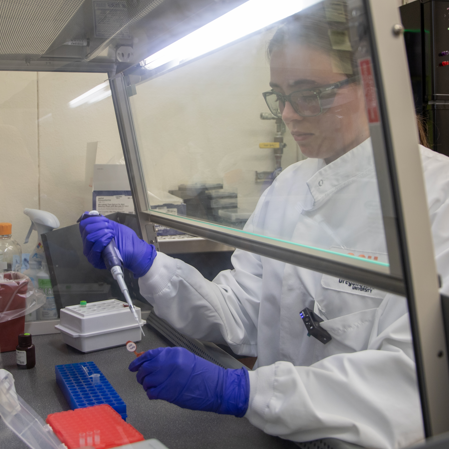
The depth of the plastic container at 93,427 is 69.2 cm.
